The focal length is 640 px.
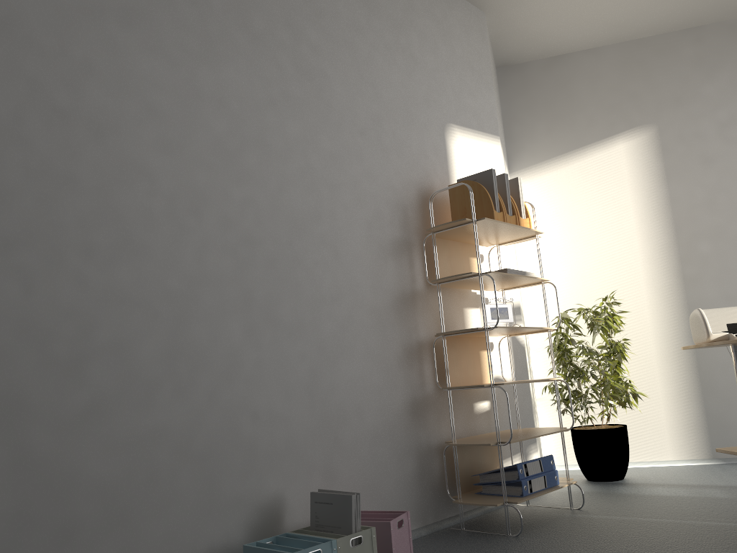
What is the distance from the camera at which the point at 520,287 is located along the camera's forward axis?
133 inches

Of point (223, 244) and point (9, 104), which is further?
point (223, 244)

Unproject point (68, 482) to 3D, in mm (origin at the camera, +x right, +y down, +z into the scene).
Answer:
(-850, 582, 1809)

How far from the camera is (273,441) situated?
2347mm

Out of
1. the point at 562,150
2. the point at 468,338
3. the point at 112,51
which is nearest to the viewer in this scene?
the point at 112,51

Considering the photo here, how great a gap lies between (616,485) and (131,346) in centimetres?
286

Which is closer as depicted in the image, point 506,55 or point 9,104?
point 9,104

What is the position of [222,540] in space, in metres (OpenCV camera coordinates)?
(-0.49, 0.88, 2.13)

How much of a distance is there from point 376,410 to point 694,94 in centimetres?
337

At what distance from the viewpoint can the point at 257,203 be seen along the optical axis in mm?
2486

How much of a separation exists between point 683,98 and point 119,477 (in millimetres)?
4339

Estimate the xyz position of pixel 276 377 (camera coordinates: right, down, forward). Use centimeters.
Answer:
(-35, 38, 240)

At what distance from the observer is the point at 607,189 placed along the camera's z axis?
4.55 m

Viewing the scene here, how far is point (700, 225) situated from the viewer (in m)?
4.34

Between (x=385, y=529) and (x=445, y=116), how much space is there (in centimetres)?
227

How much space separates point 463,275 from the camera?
2.87m

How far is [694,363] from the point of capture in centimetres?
423

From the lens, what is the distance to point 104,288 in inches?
78.1

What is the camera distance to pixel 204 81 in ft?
7.89

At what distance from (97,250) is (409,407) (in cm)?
155

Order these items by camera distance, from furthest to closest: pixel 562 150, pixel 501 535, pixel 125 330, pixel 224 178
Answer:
pixel 562 150, pixel 501 535, pixel 224 178, pixel 125 330

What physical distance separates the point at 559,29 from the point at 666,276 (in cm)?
185

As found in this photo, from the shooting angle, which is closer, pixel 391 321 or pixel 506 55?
pixel 391 321
